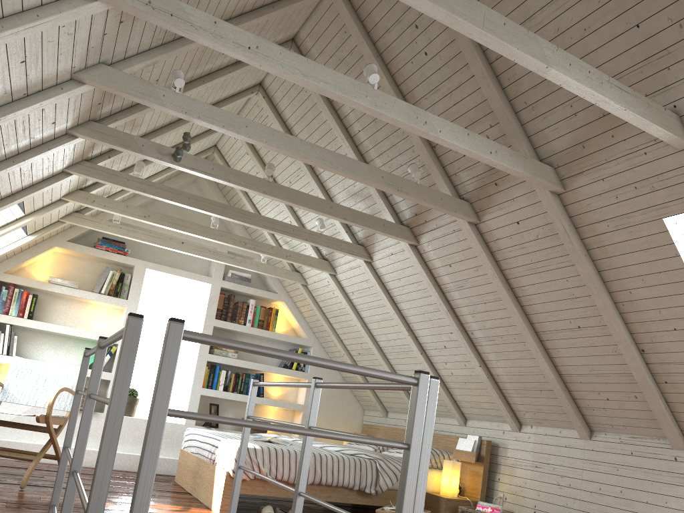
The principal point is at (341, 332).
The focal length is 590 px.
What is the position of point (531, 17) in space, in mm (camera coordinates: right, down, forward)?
(767, -1279, 2378)

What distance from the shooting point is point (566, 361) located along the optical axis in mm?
3418

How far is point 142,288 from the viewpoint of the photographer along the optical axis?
17.9 feet

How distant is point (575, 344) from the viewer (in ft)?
10.8

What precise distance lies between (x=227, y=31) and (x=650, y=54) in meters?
1.52

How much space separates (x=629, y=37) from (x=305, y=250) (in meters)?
3.23

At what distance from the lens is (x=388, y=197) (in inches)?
148

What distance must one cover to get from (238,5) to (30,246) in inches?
123

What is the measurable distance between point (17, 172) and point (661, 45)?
300cm

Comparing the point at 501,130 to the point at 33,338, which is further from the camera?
the point at 33,338

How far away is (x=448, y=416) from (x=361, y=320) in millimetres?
1082

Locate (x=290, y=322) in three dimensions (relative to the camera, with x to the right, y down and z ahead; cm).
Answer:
(-54, -10, 608)

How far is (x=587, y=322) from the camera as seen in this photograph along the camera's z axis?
3.12 meters

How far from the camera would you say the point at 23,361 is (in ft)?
13.4

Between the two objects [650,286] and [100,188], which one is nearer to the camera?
[650,286]

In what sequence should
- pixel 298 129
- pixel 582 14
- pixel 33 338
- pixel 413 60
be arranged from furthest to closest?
pixel 33 338 > pixel 298 129 > pixel 413 60 > pixel 582 14

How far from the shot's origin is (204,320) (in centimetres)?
551

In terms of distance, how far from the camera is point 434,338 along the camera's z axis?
4341 mm

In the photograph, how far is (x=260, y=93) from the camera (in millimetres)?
4086

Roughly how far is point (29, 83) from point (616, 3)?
2.20 metres

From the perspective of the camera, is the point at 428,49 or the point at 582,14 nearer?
the point at 582,14

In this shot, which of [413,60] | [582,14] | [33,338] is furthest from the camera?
[33,338]

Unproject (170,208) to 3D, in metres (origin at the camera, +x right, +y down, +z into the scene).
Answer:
(-1.64, -1.19, 5.63)
